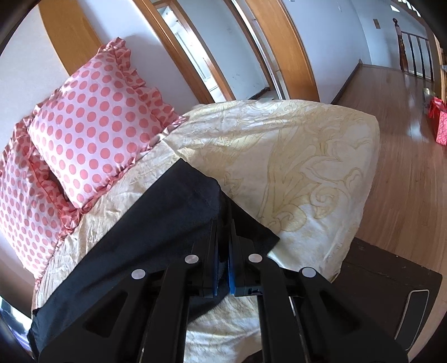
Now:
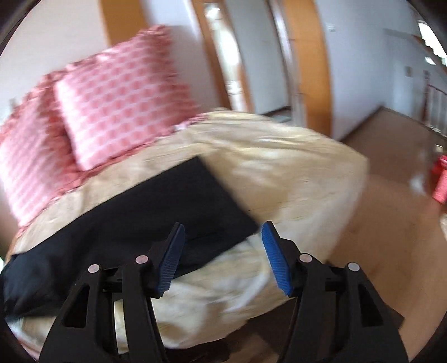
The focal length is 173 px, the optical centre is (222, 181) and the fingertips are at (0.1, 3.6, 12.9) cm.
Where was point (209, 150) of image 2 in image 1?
[196, 152]
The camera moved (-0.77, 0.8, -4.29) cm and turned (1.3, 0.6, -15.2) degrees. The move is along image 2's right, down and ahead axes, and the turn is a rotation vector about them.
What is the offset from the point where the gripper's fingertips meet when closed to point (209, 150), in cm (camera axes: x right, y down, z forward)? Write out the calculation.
Match in image 1: (196, 152)
Lens distortion: small
Corrected for the turn = (196, 152) rotated by (-1.3, -0.6, 15.2) degrees = (202, 150)
Shift in x = 202 − 209 = -7 px, too small to triangulate
Depth by eye ≈ 31.1 cm
Right of the camera ≈ -2.5 cm
Down from the camera ≈ -5.7 cm
Offset = (right, down, depth) − fingertips = (-2.5, -5.7, 31.1) − (0.1, 3.6, 12.9) = (-2.6, -9.3, 18.2) cm
Is that point where the fingertips would close? no
